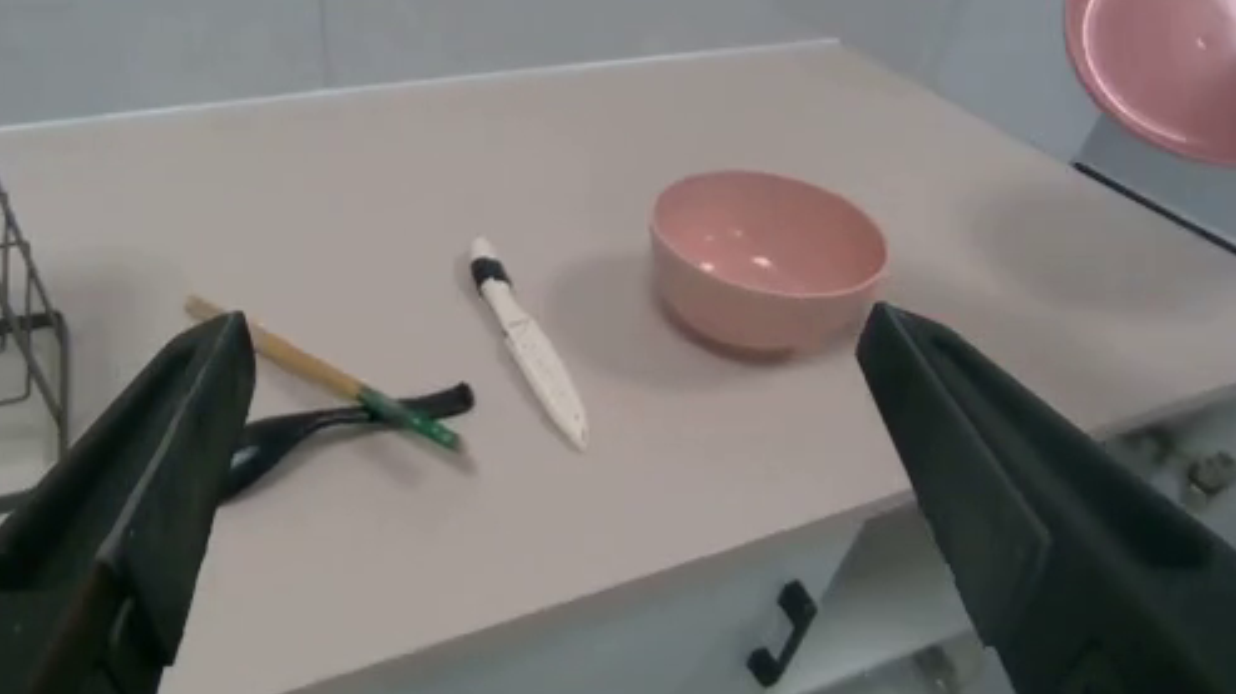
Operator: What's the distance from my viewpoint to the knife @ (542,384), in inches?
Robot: The camera is 19.4in from the knife @ (542,384).
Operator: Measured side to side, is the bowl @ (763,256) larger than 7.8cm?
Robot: Yes.
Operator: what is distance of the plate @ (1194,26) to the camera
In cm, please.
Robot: Roughly 48.3cm.
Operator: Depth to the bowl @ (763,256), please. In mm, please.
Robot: The camera is 581mm from the bowl @ (763,256).
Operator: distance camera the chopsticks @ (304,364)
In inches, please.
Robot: Approximately 19.0in.
